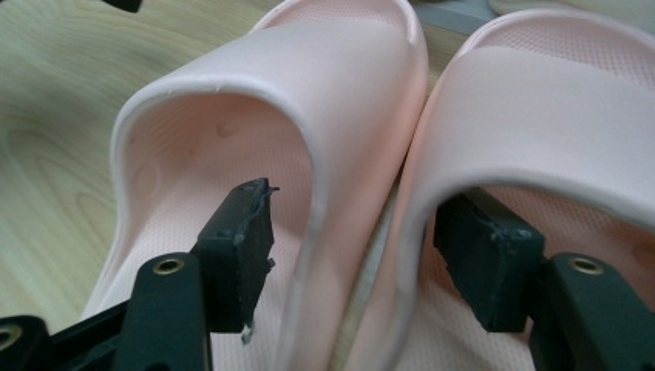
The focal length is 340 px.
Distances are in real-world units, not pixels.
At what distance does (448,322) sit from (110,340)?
0.297 feet

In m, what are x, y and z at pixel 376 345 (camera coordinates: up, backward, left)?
(-0.047, -0.098, -0.014)

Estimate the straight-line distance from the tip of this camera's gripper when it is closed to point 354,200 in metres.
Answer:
0.008

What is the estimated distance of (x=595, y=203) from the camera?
0.060 m

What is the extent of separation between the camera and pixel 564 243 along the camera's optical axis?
11.8 cm

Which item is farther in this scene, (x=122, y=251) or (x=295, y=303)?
(x=122, y=251)

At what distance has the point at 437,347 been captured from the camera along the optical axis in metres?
0.102

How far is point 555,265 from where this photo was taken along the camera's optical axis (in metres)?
0.064

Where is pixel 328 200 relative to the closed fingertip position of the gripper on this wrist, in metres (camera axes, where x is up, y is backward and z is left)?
(0.003, 0.026, 0.008)

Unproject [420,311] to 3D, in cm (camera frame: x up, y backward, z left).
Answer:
(-4.1, -11.0, -3.1)

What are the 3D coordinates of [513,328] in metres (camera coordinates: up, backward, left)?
(-0.031, -0.072, -0.040)

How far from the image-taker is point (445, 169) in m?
0.073

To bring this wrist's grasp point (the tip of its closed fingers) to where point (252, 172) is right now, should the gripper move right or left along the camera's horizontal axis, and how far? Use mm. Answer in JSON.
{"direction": "left", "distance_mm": 46}

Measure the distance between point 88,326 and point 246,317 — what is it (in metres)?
0.030

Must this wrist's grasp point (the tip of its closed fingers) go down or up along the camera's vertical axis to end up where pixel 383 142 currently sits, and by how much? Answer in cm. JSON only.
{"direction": "up", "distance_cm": 2.2}

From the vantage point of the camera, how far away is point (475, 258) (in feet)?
0.254

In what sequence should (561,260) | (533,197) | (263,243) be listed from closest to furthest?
(561,260), (263,243), (533,197)

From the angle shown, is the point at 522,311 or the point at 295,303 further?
the point at 295,303

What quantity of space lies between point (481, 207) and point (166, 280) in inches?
2.72

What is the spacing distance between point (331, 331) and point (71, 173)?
17.9cm

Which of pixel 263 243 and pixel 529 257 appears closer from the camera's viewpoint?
pixel 529 257

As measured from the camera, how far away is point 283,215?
158 mm

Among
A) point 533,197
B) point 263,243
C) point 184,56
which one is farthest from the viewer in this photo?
point 184,56

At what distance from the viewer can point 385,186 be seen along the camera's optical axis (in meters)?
0.133

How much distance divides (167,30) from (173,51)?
2.8 cm

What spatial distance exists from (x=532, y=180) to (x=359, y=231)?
6.2 cm

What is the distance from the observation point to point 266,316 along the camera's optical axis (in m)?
0.124
